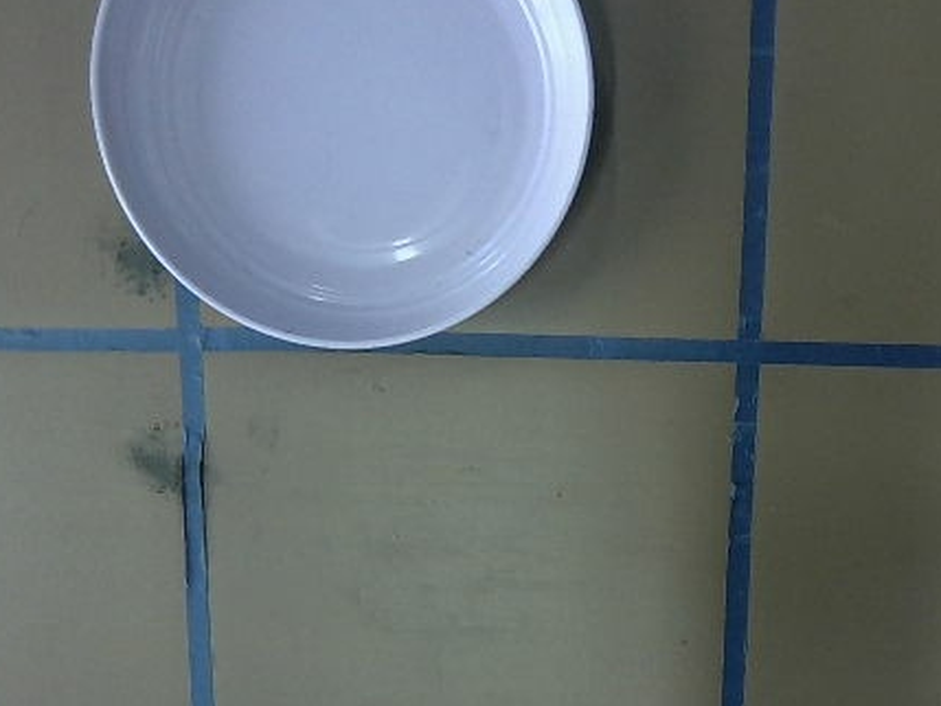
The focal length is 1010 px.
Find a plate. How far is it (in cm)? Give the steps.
Position in the image: (343, 77)
Endpoints: (95, 117), (591, 117)
Span in the image = 591 − 95 = 496 px
Physical span ≈ 19.6 cm
Depth = focal length × physical span / span in the image = 1010 × 19.6 / 496 = 39.9 cm
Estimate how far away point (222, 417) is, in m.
0.443
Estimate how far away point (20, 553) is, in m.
0.457
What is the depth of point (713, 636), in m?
0.447
